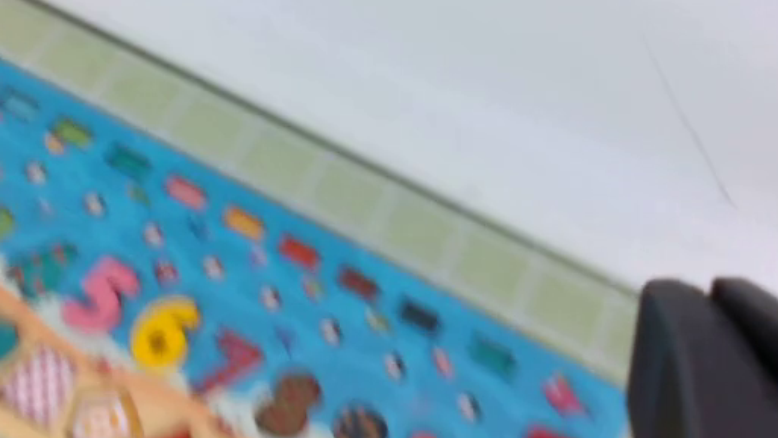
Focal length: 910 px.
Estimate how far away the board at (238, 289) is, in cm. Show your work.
Real size ≈ 12.2 cm
Edge pixels: (181, 398), (282, 206)
Apparent size = sqrt((282 - 181)^2 + (398 - 206)^2) = 217 px
Distance = focal length * real size / apparent size = 910 * 12.2 / 217 = 51.2 cm
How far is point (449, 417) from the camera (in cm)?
49.4
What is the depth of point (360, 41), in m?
0.524
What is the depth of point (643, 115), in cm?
47.0
